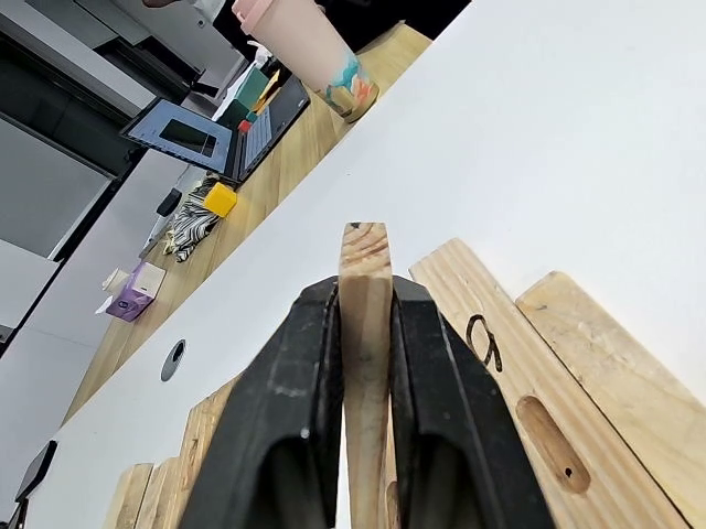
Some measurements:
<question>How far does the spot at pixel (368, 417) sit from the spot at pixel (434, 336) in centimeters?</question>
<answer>3.9 centimetres.</answer>
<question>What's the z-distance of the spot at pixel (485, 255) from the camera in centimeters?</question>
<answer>20.0 centimetres.</answer>
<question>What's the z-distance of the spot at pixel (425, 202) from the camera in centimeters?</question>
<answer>26.4 centimetres.</answer>
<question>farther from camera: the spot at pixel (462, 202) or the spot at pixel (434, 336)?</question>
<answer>The spot at pixel (462, 202).</answer>
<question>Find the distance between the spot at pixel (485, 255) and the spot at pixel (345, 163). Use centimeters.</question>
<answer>24.1 centimetres.</answer>
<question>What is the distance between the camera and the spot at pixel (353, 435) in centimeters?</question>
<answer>9.6 centimetres.</answer>
